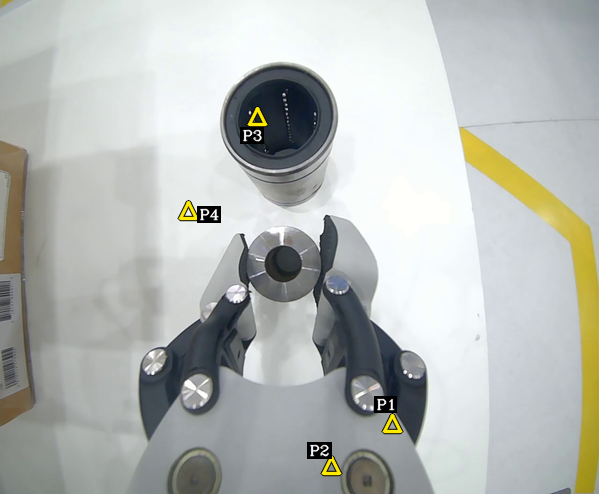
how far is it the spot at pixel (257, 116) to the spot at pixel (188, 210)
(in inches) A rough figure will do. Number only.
4
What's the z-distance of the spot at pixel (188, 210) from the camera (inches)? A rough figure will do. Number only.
7
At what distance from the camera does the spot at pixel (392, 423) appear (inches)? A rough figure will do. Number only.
2
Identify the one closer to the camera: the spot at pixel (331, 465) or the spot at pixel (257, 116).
spot at pixel (331, 465)
